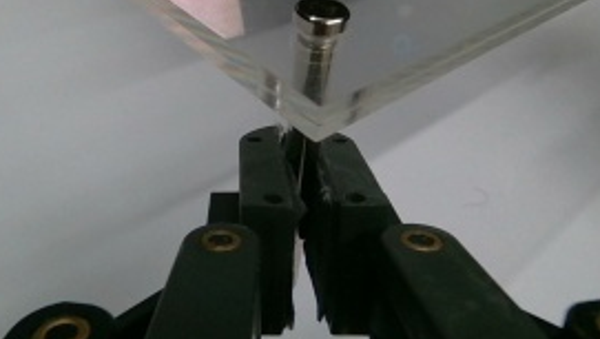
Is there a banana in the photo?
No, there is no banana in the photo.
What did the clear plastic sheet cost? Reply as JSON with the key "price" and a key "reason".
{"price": null, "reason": "The photo can't show what the clear plastic sheet cost."}
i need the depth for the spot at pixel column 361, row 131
It's roughly 8.4 inches from the lens.
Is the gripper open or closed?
The gripper is nearly closed, with only a narrow gap between its jaws.
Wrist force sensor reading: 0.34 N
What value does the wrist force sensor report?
The wrist force sensor reports 0.34 N.
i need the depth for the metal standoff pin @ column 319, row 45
I'd estimate 3.2 inches.
